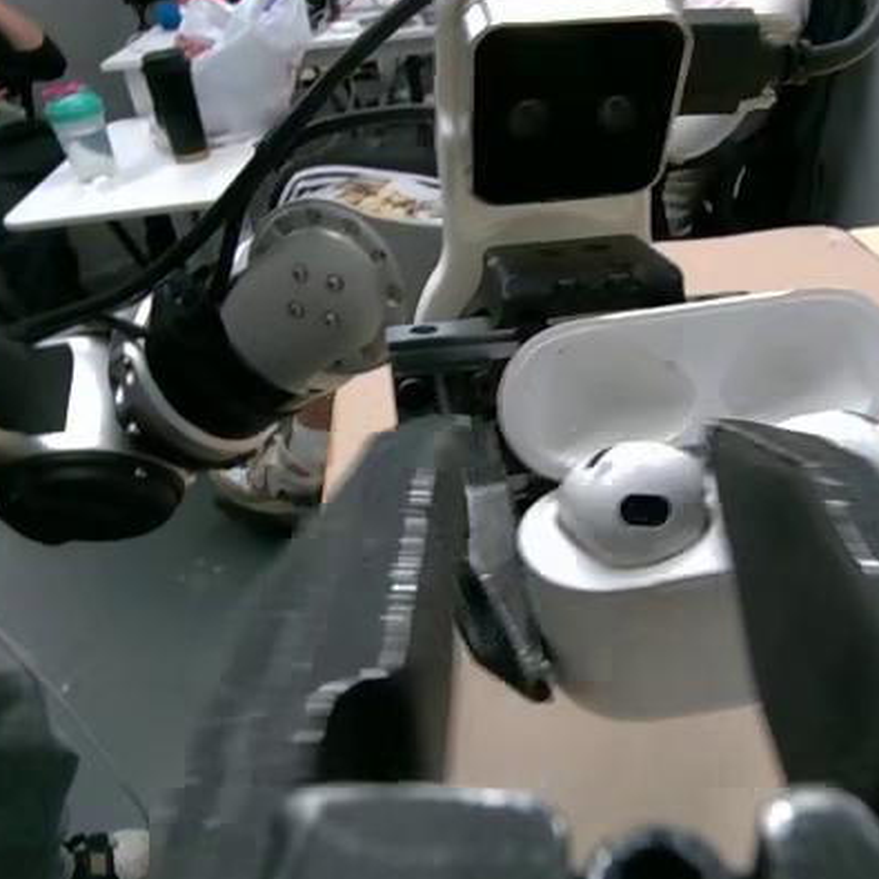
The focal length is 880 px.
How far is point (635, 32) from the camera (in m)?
0.158
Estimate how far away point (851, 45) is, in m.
0.192
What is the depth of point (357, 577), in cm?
6.5
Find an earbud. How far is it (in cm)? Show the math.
Position in the image: (633, 506)
Edges: (626, 443), (639, 567)
Size in the image = sqrt((639 - 626)**2 + (567 - 443)**2) = 125 px
Real size ~ 1.6 cm
Depth = focal length * real size / size in the image = 880 * 1.6 / 125 = 11.3 cm
